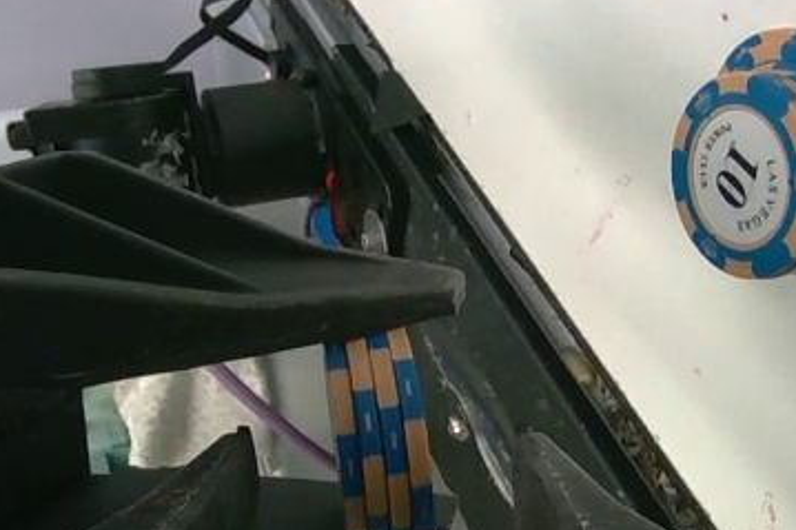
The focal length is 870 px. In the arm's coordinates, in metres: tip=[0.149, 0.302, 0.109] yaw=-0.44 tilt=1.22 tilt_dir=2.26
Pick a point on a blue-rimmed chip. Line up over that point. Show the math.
Blue-rimmed chip: at (752, 162)
Spot straight below the gripper: (385, 447)
Error right in the picture ≈ -0.007 m (measured in the arm's xy plane; from this camera angle, the point appears right of the landing spot)
Error up in the picture ≈ 0.039 m
Picture right, in the arm's axes = (cos(yaw), sin(yaw)) = (cos(-0.44), sin(-0.44)) = (0.905, -0.426)
Picture up, in the arm's axes = (-sin(yaw), cos(yaw)) = (0.426, 0.905)
Move = error right * picture right + error up * picture up = -0.007 * (0.905, -0.426) + 0.039 * (0.426, 0.905) = (0.010, 0.038) m
Goal = tip + move = (0.149, 0.302) + (0.010, 0.038) = (0.159, 0.340) m
Distance to move = sqrt(0.010^2 + 0.038^2) = 0.039 m
Lined up to begin with (within 0.02 m)? 0.039 >= 0.02, so no
